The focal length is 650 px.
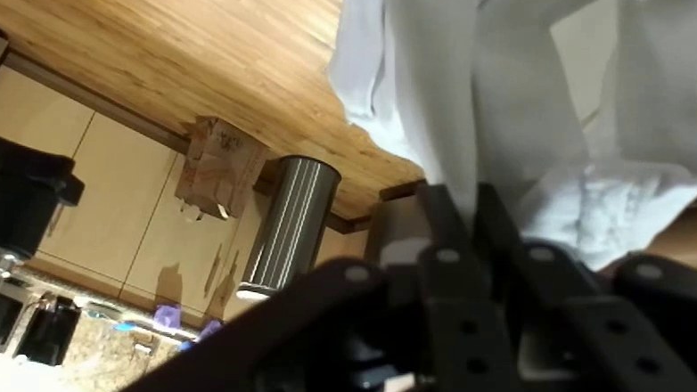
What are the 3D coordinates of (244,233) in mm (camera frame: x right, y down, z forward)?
(-459, 166, 2889)

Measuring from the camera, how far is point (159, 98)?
2.56 m

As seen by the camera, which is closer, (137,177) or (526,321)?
(526,321)

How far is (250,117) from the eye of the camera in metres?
2.53

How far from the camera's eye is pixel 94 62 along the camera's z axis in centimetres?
242.3

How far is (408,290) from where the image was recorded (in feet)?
0.40

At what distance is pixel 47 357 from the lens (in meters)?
2.62

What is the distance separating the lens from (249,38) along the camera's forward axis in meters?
2.09

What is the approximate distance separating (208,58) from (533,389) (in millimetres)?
2262

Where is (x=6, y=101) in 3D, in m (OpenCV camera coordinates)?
(-1.293, -0.360, 2.448)

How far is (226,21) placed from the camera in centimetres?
204.1

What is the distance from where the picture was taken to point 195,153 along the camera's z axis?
2.54 metres

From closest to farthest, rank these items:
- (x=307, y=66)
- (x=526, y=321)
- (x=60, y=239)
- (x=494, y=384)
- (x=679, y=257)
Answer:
(x=494, y=384) → (x=526, y=321) → (x=679, y=257) → (x=307, y=66) → (x=60, y=239)

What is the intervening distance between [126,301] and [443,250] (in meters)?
2.69

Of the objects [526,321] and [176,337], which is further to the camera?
[176,337]

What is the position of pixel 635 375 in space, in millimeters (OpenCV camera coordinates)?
(38, 24, 89)

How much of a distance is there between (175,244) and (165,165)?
0.34 metres

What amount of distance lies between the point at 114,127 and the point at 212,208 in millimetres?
527

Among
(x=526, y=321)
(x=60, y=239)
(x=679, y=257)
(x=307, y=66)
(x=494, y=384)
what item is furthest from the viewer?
(x=60, y=239)

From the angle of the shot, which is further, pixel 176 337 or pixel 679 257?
pixel 176 337

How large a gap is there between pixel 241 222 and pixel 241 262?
0.18 m

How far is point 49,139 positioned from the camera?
2516 mm

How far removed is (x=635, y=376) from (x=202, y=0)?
204.8cm
